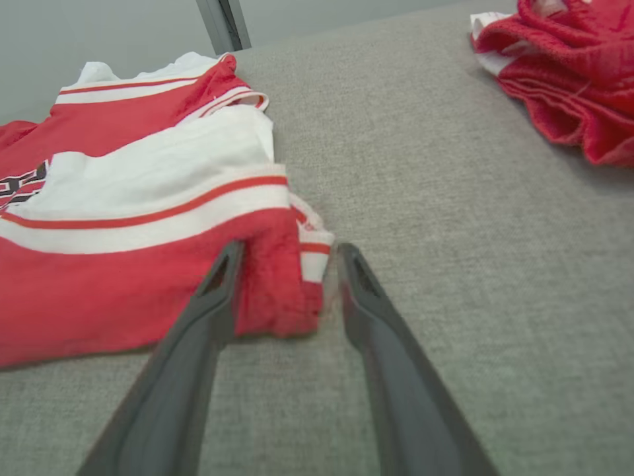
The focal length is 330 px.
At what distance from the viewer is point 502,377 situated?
0.310 feet

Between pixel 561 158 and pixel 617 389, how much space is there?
9.2 centimetres

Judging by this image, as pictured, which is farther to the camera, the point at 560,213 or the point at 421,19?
the point at 421,19

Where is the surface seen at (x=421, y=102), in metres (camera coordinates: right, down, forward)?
(0.057, -0.075, 0.181)

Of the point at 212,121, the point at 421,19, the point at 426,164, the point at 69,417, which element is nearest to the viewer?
the point at 69,417

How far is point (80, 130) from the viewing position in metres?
0.220

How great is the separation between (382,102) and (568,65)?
0.279 feet

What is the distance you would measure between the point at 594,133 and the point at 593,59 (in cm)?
2.8

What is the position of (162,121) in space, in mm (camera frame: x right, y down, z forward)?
(-102, -77, 205)

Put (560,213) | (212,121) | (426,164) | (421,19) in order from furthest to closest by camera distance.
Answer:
(421,19) → (212,121) → (426,164) → (560,213)

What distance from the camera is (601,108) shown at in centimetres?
12.3

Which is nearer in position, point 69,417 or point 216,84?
point 69,417

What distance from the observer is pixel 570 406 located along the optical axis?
0.088 metres

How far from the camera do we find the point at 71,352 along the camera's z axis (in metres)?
0.115

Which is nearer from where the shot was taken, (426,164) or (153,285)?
(153,285)

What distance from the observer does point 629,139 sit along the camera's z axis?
0.118 m

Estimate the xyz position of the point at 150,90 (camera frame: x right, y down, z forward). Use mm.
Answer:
(-128, -114, 238)

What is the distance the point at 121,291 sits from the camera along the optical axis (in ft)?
0.363

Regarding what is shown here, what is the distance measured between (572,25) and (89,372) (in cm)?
25.7

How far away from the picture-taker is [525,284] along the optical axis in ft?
0.358

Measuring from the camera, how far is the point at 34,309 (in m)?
0.112

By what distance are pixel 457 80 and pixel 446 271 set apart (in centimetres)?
13.4

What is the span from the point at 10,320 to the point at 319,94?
0.195 meters
